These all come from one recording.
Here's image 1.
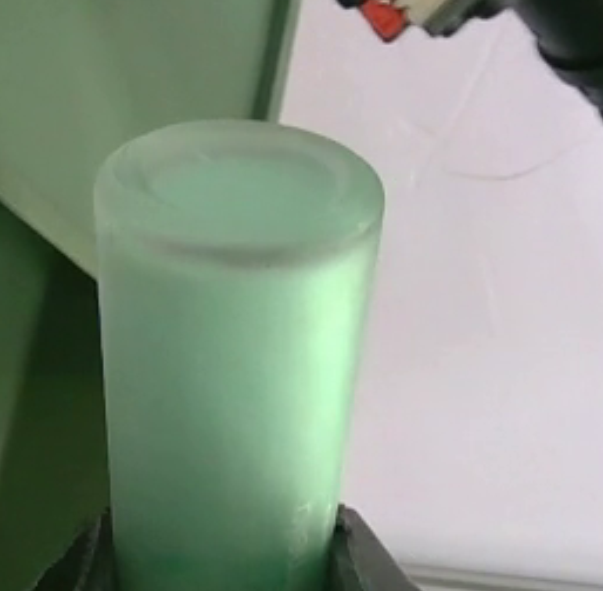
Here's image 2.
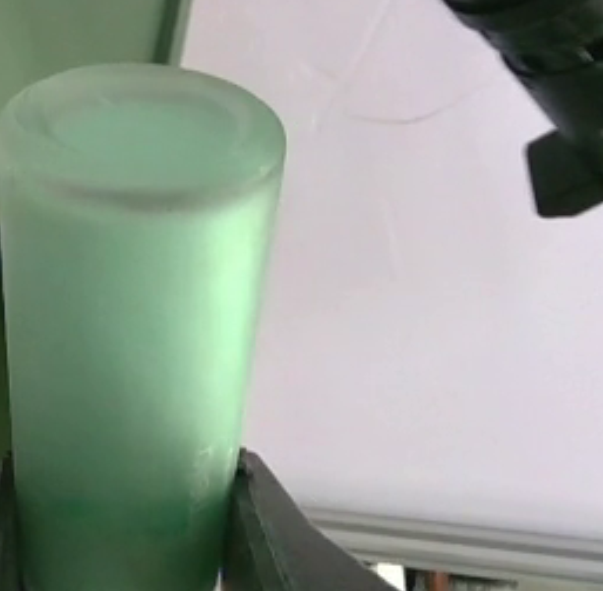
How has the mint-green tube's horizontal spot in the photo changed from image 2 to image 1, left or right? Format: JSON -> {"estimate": "right"}
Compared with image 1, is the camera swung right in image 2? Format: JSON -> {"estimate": "yes"}
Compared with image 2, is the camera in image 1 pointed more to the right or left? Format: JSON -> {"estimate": "left"}
